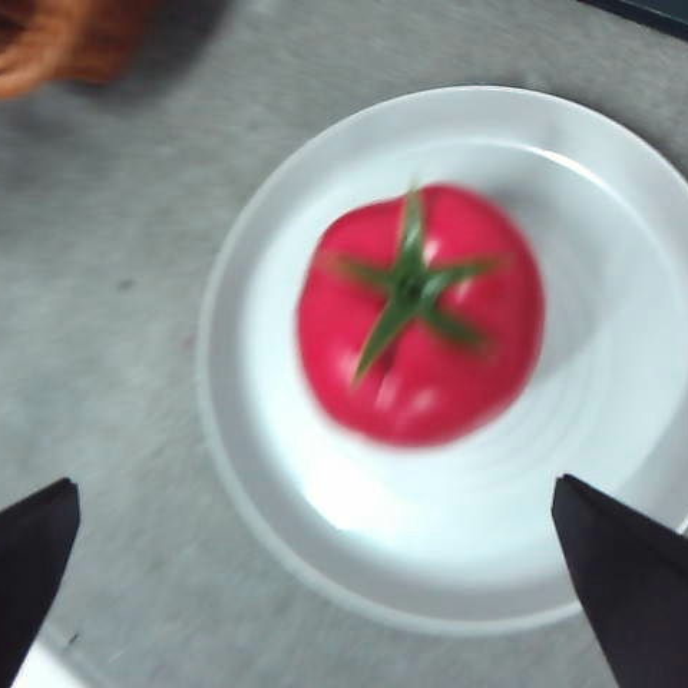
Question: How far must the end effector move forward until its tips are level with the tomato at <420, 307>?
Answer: 6.2 centimeters

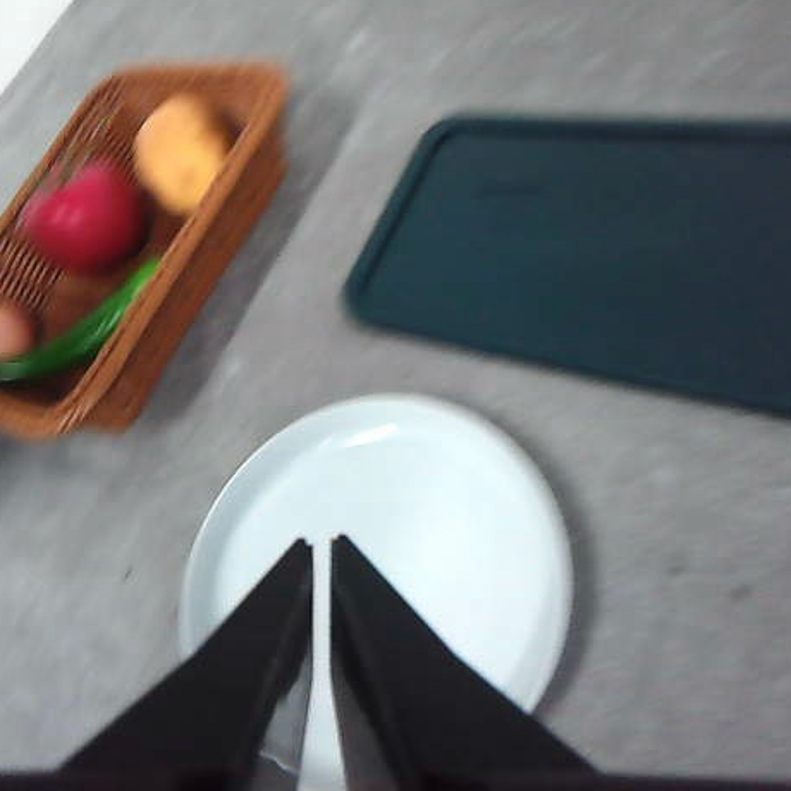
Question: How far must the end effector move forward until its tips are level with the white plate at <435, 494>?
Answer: 22.0 centimeters

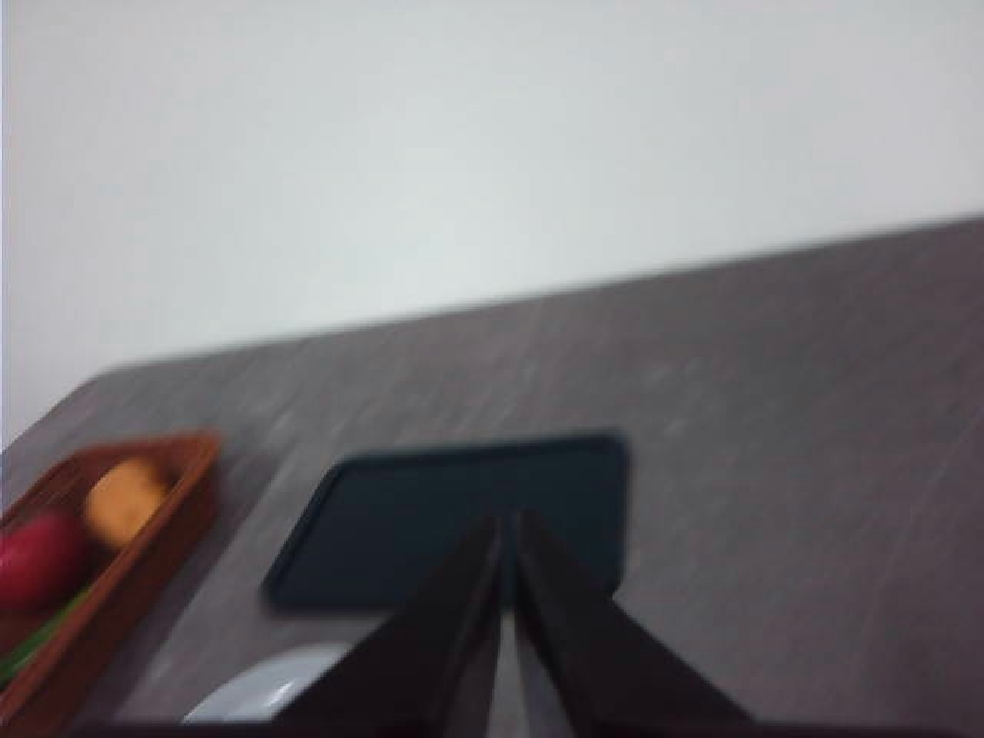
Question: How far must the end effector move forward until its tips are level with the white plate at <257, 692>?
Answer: 22.6 centimeters

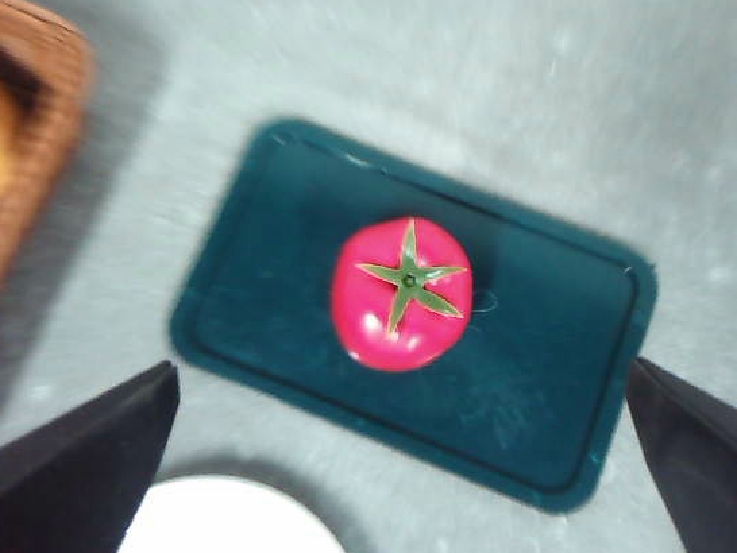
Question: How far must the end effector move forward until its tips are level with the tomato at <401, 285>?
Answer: 17.0 centimeters

